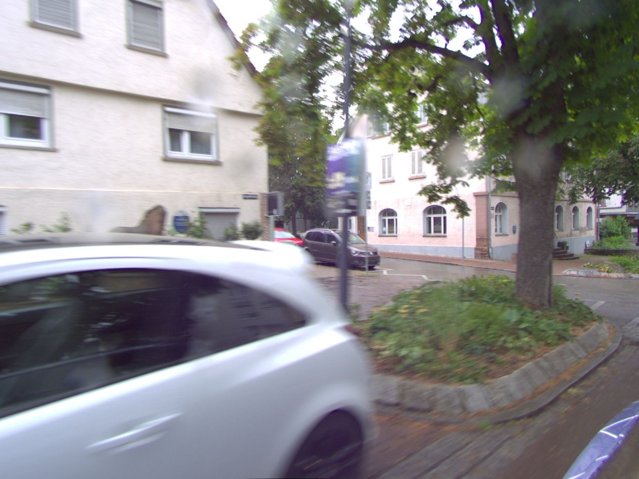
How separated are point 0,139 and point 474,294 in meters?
10.4

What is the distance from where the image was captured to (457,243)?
2216cm

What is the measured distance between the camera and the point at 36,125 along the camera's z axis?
8.84 meters

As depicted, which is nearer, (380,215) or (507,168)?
(507,168)

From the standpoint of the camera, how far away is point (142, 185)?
33.0 feet

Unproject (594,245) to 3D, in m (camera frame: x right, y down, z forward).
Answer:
(20.42, 0.45, 30.98)

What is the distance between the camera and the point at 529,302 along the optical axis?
7.14 meters

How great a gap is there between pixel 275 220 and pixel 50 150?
654 cm

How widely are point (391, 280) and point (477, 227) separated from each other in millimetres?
10328

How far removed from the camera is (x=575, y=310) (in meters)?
6.71

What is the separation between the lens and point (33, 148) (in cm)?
860

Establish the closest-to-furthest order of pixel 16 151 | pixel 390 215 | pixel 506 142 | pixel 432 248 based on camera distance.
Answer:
pixel 506 142
pixel 16 151
pixel 432 248
pixel 390 215

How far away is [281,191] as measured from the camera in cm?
1167

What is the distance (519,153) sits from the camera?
743 centimetres

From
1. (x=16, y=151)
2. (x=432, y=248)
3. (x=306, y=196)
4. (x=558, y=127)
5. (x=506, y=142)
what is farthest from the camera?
(x=306, y=196)

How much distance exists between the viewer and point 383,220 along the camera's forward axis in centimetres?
2627

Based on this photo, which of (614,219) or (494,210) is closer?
(494,210)

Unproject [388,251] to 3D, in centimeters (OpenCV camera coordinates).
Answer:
(426, 73, 2500)

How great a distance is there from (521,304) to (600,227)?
3258 cm

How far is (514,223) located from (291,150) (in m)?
18.3

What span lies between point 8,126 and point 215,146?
16.1 ft

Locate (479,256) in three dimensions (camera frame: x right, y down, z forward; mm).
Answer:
(8287, 814, 21174)

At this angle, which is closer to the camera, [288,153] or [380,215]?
[288,153]
